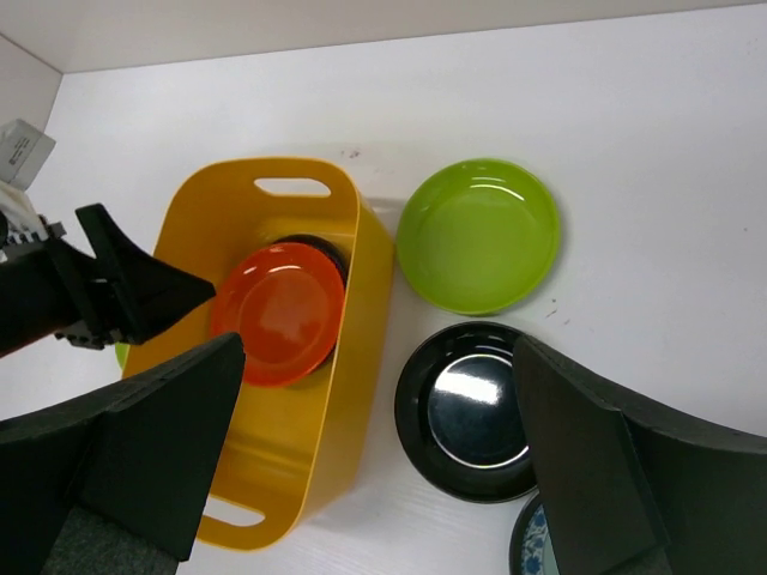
The side of the image the yellow plastic bin seen at 294,443 must move toward to reach the lime green plate seen at 477,234 is the right.
The vertical direction in the picture that takes the orange plate seen at 281,298 to the yellow plastic bin seen at 294,443 is down.
As the camera sees it, getting the lime green plate seen at 477,234 to the orange plate seen at 281,298 takes a move of 19.8 centimeters left, 6.3 centimeters down and 4.6 centimeters forward.
Since the yellow plastic bin seen at 294,443 won't move, the blue-and-white patterned plate seen at 531,557 must go to the left in the image to meet it.
In image terms, the vertical direction the blue-and-white patterned plate seen at 531,557 must move to reach the orange plate seen at 281,298 is up.
